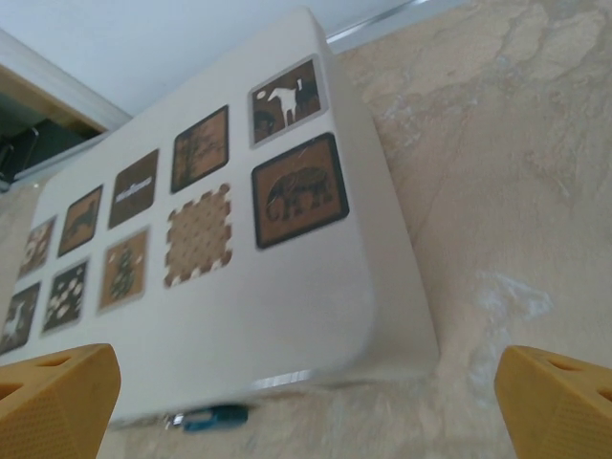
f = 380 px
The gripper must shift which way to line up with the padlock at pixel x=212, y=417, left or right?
Left
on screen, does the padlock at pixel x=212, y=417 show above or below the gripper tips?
Below
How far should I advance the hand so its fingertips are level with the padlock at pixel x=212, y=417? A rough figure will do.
2 in
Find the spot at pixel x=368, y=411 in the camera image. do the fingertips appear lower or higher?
Higher
